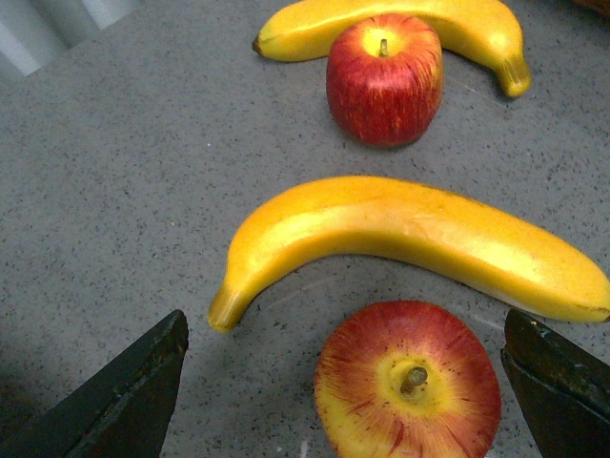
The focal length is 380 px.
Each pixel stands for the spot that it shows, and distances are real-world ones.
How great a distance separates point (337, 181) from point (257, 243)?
5.1 centimetres

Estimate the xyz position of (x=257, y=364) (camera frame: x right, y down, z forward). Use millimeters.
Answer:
(-24, 66, 195)

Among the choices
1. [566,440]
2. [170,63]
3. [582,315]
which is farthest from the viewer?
[170,63]

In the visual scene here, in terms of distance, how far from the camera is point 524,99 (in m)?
0.25

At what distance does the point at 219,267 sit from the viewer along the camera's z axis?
224 mm

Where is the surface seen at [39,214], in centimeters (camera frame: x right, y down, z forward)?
(-18.4, -1.4, 26.2)

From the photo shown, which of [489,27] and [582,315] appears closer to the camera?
[582,315]

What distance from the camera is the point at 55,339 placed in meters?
0.22

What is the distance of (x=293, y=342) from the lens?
0.649 feet

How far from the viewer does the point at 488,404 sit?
0.12 meters

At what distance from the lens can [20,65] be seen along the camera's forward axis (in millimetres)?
339

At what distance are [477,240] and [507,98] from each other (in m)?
0.14

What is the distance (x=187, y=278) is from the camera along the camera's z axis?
0.22 meters

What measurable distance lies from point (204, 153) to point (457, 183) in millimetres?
169

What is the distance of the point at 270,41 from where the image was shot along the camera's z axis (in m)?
0.27

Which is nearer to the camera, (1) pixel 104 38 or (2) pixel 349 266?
(2) pixel 349 266

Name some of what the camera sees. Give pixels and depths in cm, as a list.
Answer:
- bench (115, 191): 26.2 cm

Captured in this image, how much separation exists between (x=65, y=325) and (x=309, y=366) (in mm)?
144
